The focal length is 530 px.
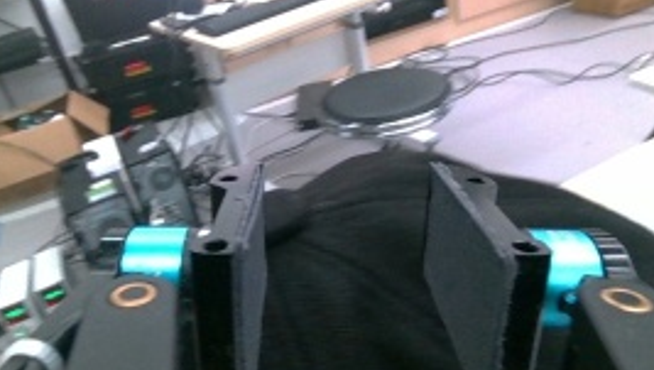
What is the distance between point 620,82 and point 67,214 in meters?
2.08

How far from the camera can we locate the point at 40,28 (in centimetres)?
235.9

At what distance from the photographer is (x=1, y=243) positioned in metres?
1.88

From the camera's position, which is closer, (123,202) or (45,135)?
(123,202)

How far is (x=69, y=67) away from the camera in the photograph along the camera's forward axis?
96.59 inches

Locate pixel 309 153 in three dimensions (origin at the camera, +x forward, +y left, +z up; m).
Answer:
(2.134, 0.073, 0.128)

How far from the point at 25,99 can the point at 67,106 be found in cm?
39.3

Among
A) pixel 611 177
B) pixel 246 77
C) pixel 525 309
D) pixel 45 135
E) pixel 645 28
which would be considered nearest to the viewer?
pixel 525 309

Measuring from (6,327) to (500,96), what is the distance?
1.95m

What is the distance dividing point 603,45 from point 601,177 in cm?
227.4

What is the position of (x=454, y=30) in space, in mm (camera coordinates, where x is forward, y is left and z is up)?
(2891, -680, 832)

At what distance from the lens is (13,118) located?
2204mm

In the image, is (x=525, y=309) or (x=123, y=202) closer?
(x=525, y=309)

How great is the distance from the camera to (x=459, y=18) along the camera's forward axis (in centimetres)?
286.9

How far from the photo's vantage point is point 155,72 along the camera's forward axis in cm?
249.5

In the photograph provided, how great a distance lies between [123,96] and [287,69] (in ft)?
3.37

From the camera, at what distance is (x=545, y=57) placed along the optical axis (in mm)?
2510

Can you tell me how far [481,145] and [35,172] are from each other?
5.727ft

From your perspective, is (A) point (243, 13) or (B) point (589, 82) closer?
(A) point (243, 13)

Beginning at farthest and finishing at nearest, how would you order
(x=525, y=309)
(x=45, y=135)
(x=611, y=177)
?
(x=45, y=135) > (x=611, y=177) > (x=525, y=309)

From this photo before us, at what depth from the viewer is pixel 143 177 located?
61.07 inches

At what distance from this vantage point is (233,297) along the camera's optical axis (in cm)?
7.8

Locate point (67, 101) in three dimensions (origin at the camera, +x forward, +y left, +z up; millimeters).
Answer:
(2266, 1148, 368)
